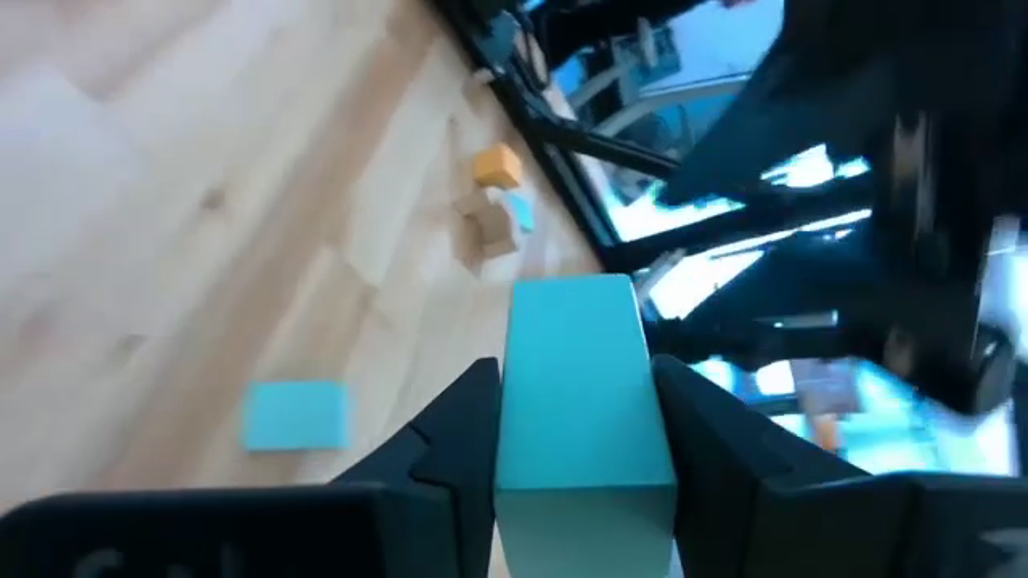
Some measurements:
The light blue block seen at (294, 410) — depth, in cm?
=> Maybe 23.6 centimetres.
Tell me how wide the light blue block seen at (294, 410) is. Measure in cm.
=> Somewhere near 3.0 centimetres.
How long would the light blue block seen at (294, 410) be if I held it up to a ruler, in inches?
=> I'd guess 1.7 inches.
